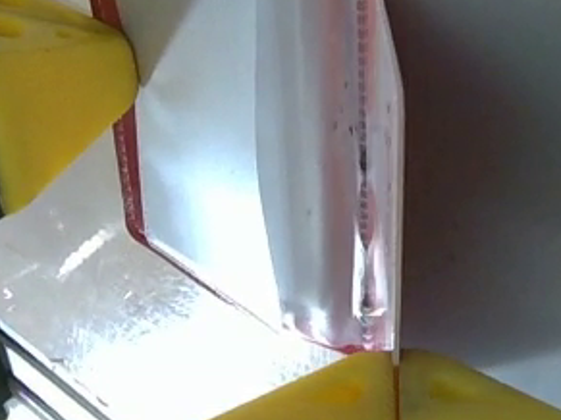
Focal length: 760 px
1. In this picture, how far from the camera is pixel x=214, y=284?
~20.1cm
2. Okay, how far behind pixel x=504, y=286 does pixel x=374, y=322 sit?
~2.7cm
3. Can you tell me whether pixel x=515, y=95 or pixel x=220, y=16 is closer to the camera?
Pixel x=515, y=95
